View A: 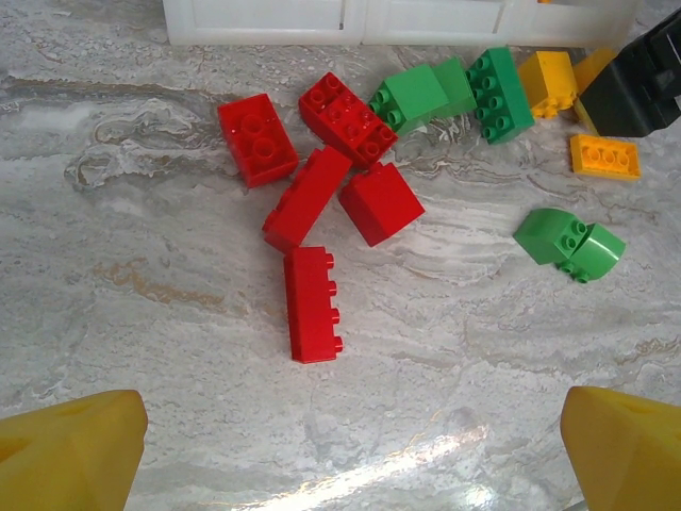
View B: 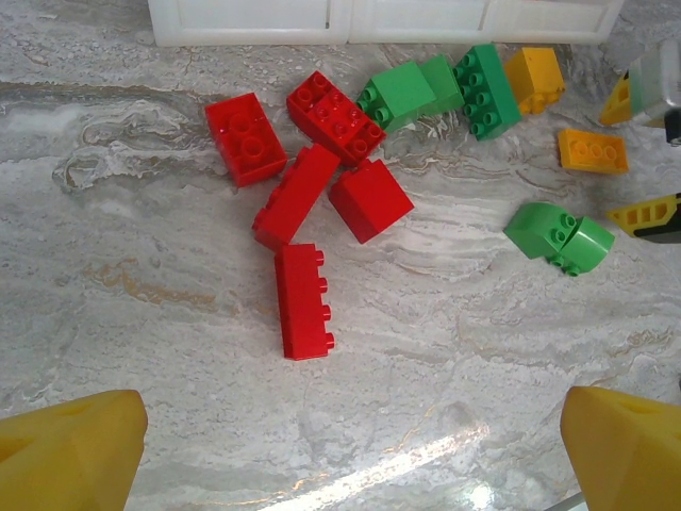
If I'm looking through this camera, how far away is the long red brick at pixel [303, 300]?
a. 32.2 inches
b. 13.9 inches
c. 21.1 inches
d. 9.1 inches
d
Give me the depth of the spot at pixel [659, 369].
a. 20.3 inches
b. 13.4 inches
b
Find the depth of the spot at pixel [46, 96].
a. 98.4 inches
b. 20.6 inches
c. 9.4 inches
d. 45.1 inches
c
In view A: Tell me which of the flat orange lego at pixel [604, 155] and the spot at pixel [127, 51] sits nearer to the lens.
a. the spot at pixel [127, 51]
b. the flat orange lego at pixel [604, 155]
a
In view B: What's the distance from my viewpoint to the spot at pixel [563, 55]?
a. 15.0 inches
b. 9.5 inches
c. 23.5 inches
a
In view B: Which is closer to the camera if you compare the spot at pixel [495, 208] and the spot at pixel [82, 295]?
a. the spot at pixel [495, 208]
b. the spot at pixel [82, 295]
b
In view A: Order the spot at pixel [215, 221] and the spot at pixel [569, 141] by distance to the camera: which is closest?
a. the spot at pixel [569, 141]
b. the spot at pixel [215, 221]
b
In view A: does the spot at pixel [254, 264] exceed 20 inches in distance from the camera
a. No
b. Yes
a
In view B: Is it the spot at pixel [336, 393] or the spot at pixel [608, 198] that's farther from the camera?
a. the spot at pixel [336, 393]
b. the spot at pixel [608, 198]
b
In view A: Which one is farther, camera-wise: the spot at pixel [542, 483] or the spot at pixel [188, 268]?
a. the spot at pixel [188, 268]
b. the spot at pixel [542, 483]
b
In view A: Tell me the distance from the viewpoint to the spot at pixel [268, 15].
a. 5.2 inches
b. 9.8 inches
b
